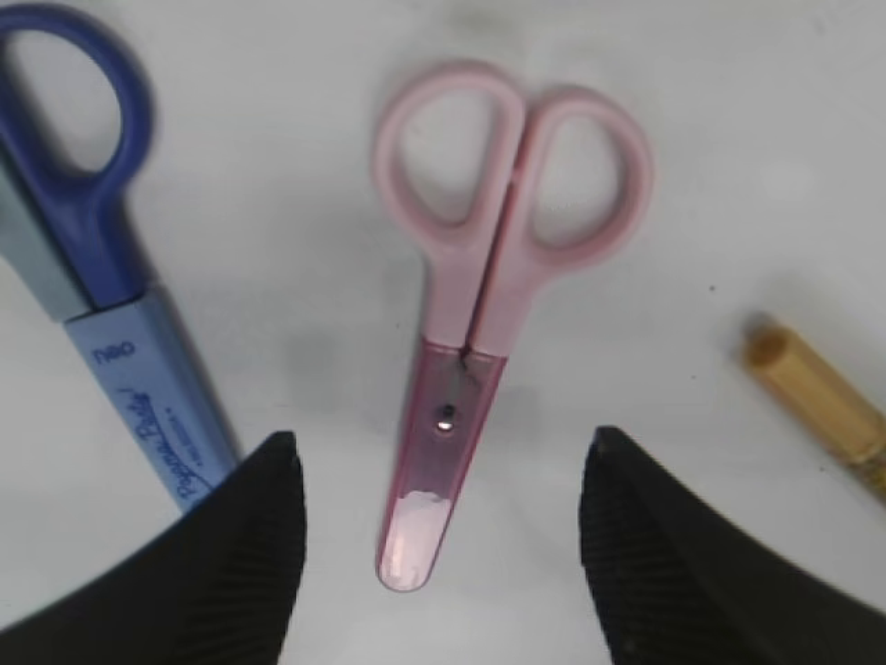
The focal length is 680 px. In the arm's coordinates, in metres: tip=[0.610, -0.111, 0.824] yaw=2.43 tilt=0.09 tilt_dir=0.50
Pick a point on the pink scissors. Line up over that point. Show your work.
Pink scissors: at (478, 277)
Where the gripper would land: (440, 373)
Gap right in the picture ≈ 0.007 m
Gap up in the picture ≈ 0.021 m
Picture right, in the arm's axes = (cos(yaw), sin(yaw)) = (cos(2.43), sin(2.43)) = (-0.757, 0.653)
Picture up, in the arm's axes = (-sin(yaw), cos(yaw)) = (-0.653, -0.757)
Move = gap right × picture right + gap up × picture up = 0.007 × (-0.757, 0.653) + 0.021 × (-0.653, -0.757) = (-0.019, -0.011) m
Goal = tip + move = (0.610, -0.111) + (-0.019, -0.011) = (0.591, -0.122) m
Distance to move = √((-0.019)² + (-0.011)²) = 0.022 m
Lined up before the move (within 0.02 m)? 0.022 ≥ 0.02, so no
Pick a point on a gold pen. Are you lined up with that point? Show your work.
Gold pen: at (817, 402)
Where the gripper would land: (440, 373)
Gap right in the picture ≈ 0.076 m
Gap up in the picture ≈ -0.003 m
Picture right, in the arm's axes = (cos(yaw), sin(yaw)) = (cos(2.43), sin(2.43)) = (-0.757, 0.653)
Picture up, in the arm's axes = (-sin(yaw), cos(yaw)) = (-0.653, -0.757)
Move = gap right × picture right + gap up × picture up = 0.076 × (-0.757, 0.653) + (-0.003) × (-0.653, -0.757) = (-0.056, 0.052) m
Goal = tip + move = (0.610, -0.111) + (-0.056, 0.052) = (0.554, -0.059) m
Distance to move = √((-0.056)² + 0.052²) = 0.076 m
Lined up (within 0.02 m)? 0.076 ≥ 0.02, so no
